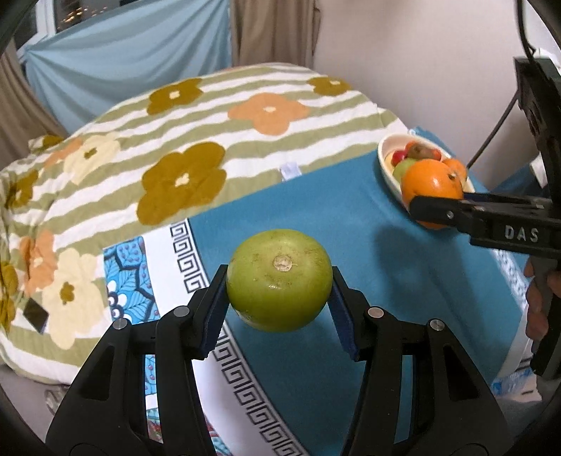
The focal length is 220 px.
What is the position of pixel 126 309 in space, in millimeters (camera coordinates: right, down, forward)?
(-166, 91, 180)

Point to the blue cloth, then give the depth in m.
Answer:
(351,218), 0.262 m

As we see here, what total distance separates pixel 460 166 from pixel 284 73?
962mm

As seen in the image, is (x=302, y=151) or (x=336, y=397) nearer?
(x=336, y=397)

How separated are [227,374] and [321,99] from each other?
0.917 m

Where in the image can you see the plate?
[387,164]

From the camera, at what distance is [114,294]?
18.6cm

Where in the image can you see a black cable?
(492,132)

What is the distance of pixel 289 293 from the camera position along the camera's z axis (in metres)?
0.083

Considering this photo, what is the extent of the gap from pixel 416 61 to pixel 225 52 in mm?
1109

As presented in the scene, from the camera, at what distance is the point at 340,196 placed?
0.279 m

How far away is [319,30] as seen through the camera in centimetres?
90.7

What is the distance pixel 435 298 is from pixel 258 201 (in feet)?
0.836

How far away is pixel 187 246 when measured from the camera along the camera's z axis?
229 mm

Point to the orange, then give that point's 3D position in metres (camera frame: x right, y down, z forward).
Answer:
(431, 182), at (0.113, -0.032, 0.132)

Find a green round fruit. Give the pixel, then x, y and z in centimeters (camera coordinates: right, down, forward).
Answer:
(278, 279), at (-0.1, 2.0, 8.4)

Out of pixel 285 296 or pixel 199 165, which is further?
pixel 199 165

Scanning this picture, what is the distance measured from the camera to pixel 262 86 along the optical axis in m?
0.787

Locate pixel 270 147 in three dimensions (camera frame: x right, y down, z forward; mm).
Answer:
(-29, -233, 604)

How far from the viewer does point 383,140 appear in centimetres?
29.8

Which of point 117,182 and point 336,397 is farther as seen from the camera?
point 117,182

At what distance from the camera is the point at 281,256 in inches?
3.54
